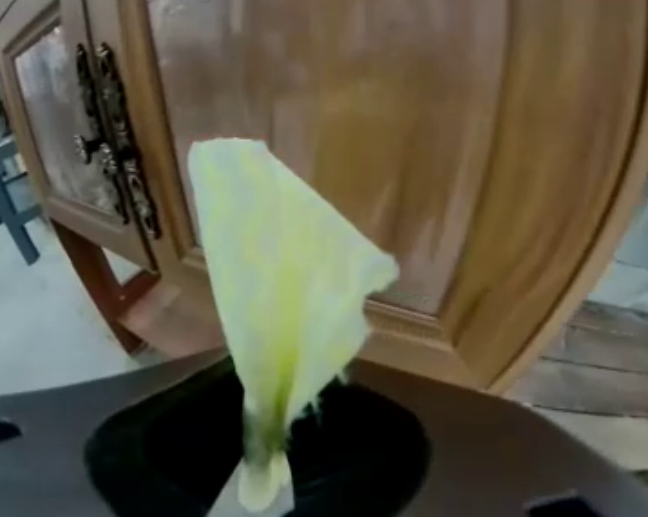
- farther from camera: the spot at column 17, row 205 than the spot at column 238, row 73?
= Yes
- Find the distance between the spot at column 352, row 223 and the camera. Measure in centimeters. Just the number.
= 13.8
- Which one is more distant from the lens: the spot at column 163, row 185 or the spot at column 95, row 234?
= spot at column 95, row 234
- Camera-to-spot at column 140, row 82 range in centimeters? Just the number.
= 11.3
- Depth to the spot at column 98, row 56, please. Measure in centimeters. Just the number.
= 10.3
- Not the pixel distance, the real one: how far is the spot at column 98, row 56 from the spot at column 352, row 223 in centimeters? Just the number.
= 18.6
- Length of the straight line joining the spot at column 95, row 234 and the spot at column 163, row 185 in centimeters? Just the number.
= 17.0
